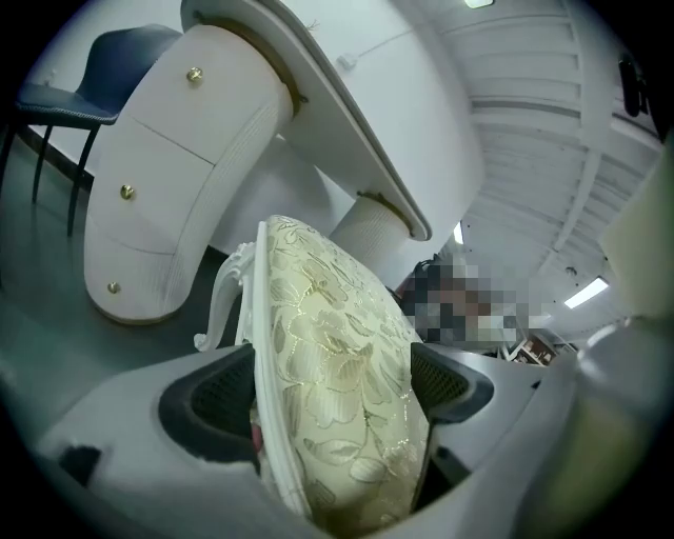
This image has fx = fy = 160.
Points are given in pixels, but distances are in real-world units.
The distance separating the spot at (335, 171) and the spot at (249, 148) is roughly 41.5 centimeters.
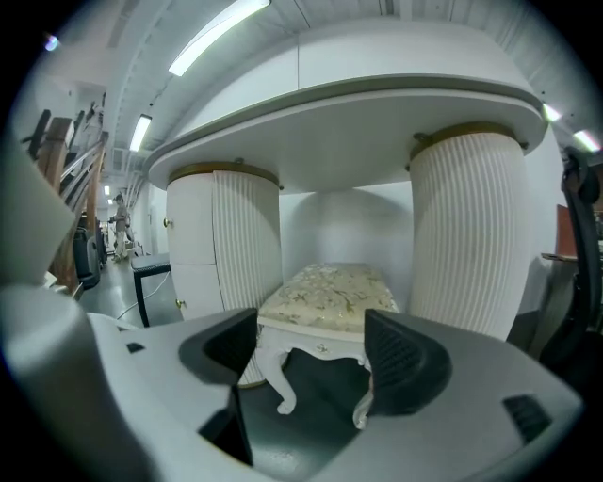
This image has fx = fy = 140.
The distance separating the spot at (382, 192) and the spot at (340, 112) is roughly 49.2 centimeters.
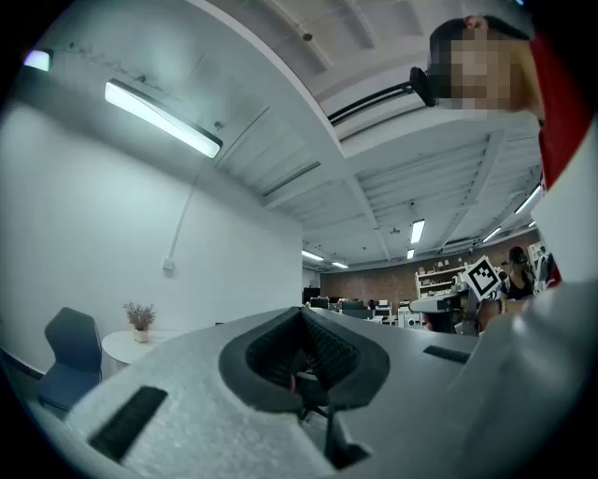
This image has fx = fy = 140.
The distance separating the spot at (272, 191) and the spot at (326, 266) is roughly 423.5 centimeters.
